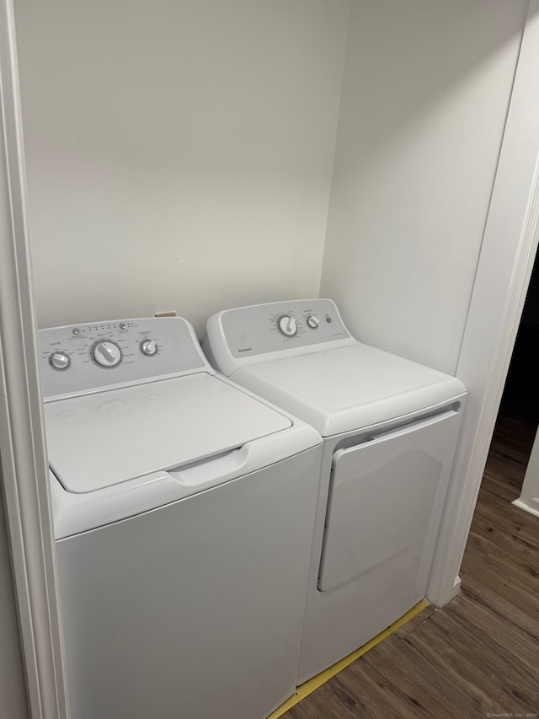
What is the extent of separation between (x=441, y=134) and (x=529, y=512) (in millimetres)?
1804

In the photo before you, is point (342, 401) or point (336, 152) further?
point (336, 152)

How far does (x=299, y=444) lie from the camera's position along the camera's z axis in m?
1.17

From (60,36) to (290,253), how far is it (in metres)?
0.99

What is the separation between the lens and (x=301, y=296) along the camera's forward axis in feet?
6.66

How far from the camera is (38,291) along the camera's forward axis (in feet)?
4.60

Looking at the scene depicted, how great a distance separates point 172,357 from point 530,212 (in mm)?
1086

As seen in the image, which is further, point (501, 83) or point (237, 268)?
point (237, 268)

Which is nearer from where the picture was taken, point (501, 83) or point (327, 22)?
point (501, 83)

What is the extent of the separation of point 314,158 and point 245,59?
423 mm

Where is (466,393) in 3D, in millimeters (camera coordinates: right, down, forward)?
(622, 106, 1589)

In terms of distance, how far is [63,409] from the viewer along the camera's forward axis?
1230 millimetres

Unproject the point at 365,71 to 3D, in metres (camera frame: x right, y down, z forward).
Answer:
(0.34, -1.00, 1.76)

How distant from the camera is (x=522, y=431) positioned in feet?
10.6

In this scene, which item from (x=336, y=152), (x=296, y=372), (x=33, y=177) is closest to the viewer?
(x=33, y=177)

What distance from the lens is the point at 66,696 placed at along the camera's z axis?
2.88ft

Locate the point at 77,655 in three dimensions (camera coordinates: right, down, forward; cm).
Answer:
(-36, 55, 94)

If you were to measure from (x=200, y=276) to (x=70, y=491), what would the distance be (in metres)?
0.96

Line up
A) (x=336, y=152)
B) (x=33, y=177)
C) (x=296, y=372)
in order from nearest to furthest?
1. (x=33, y=177)
2. (x=296, y=372)
3. (x=336, y=152)

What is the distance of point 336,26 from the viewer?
177cm

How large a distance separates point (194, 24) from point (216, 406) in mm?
1115

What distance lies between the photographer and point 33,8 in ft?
3.96

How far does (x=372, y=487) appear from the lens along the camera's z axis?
1.39m
